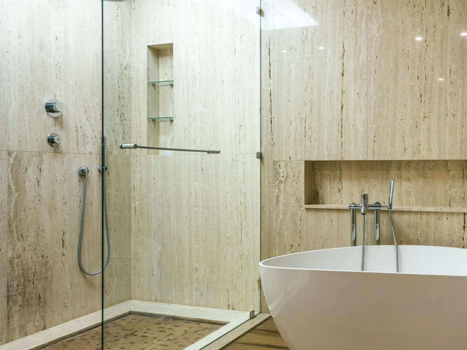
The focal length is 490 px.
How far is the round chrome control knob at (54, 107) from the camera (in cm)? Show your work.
Opposite edges: (44, 107), (63, 107)
True size ≈ 13.1 cm
Apparent size = 63 - 44 = 19 px
Depth = focal length · true size / apparent size = 490 · 13.1 / 19 = 337.8 cm
